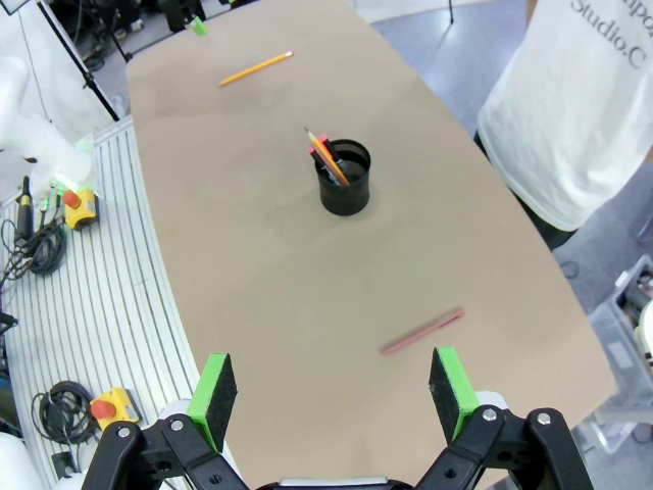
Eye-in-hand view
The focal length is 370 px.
- is the point at (442,97) more distant from the lens than the point at (305,409)
- yes
- I need to know which is nearer the camera, the point at (411,266) or the point at (80,14).
- the point at (411,266)
- Which of the point at (502,300) and the point at (110,443) is at the front, depth-wise?
- the point at (110,443)
- From the camera, how far is the point at (289,190)?
- approximately 630 mm
- How far does the point at (442,97) sit from the point at (110,443)?
- approximately 2124 mm
- Please determine how far apart the point at (502,300) and the point at (80,14) are.
- approximately 3361 mm
